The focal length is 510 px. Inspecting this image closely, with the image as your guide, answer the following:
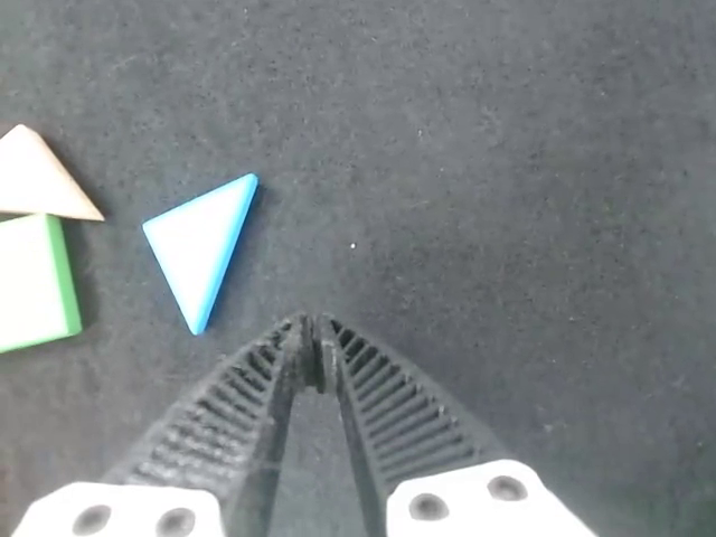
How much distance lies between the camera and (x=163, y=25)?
156 millimetres

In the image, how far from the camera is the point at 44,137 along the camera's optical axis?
154 millimetres

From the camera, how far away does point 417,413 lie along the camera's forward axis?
0.09 m

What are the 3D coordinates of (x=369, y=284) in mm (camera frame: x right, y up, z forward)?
(5, -7, 148)

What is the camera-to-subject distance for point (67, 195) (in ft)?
0.48

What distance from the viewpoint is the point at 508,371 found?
145mm

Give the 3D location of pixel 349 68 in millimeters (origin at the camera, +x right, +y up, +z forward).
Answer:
(-1, 58, 153)

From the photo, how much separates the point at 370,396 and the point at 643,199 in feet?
0.34

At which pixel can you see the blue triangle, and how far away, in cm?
[200,248], 14.2 cm

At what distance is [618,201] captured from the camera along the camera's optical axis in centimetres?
14.8

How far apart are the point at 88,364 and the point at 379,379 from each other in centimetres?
9.4

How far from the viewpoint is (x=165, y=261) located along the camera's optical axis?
0.14m

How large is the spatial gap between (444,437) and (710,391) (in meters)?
0.10

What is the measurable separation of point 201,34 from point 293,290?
0.273 ft

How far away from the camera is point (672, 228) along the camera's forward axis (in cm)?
14.7
